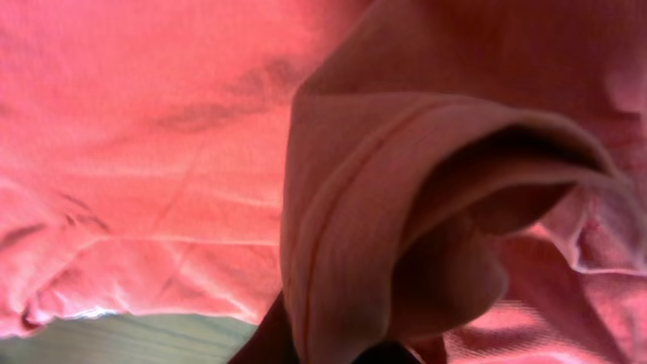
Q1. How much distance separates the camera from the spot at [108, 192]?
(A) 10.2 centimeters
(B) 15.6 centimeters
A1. B

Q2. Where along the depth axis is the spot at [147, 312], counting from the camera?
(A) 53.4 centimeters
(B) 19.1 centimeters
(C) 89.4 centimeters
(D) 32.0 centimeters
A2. B

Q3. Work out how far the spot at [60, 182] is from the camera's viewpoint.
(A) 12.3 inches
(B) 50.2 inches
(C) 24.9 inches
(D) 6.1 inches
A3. D

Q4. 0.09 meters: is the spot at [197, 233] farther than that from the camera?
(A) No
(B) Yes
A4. B

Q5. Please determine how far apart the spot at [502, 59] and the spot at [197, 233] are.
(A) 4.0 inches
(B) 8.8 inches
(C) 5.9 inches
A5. C

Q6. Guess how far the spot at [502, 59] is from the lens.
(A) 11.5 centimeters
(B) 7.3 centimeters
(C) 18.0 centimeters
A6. A

